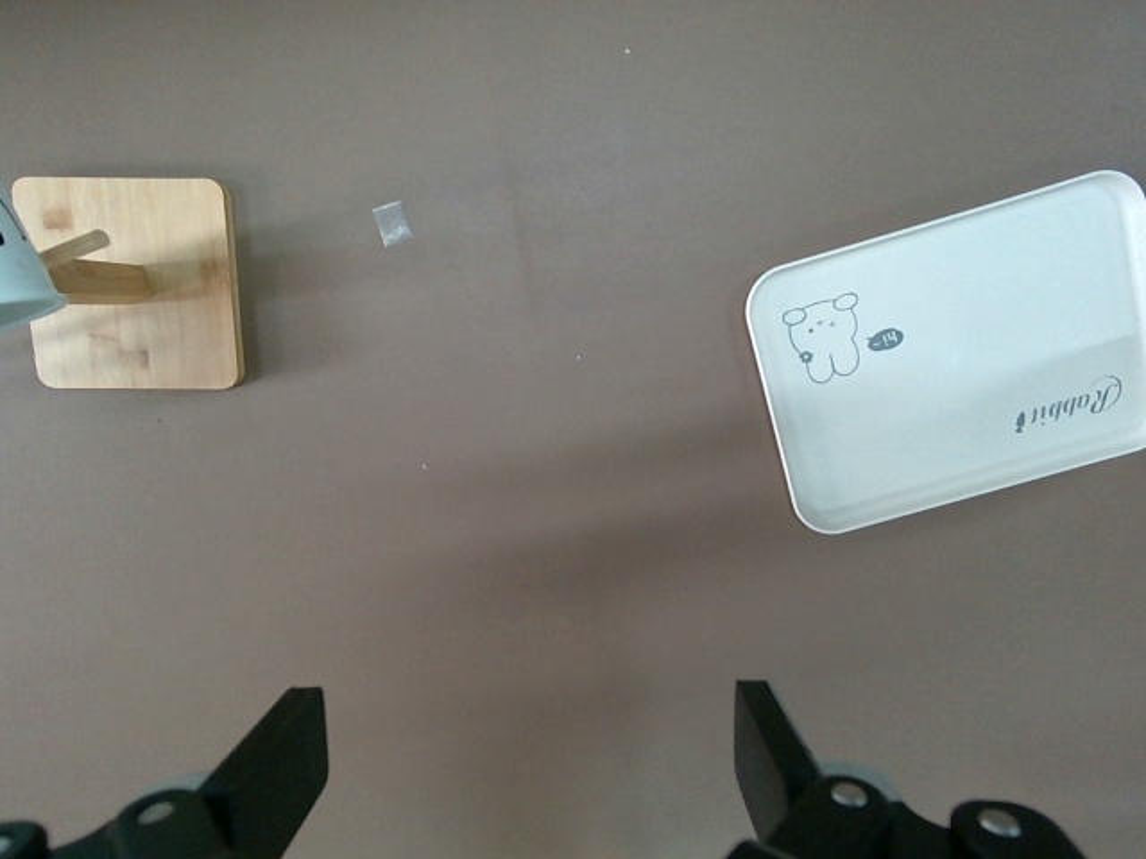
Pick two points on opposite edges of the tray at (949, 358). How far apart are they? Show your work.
Physical size ≈ 21.9 cm
Opposite edges: (932, 222), (1006, 485)
Apparent size = √((1006 - 932)² + (485 - 222)²) = 273 px
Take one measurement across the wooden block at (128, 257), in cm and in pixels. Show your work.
Physical size ≈ 15.9 cm
Opposite edges: (128, 179), (128, 387)
Apparent size = 387 - 179 = 208 px
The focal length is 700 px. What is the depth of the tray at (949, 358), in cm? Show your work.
Distance = focal length × physical size / apparent size = 700 × 21.9 / 273 = 56.2 cm
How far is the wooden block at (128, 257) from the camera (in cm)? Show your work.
Distance = focal length × physical size / apparent size = 700 × 15.9 / 208 = 53.5 cm
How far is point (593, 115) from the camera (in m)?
0.517
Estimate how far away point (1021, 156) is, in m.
0.517
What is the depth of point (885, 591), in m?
0.578
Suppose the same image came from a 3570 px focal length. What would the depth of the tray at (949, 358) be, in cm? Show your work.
Distance = focal length × physical size / apparent size = 3570 × 21.9 / 273 = 286.4 cm
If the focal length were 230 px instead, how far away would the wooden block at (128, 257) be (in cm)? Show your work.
Distance = focal length × physical size / apparent size = 230 × 15.9 / 208 = 17.6 cm
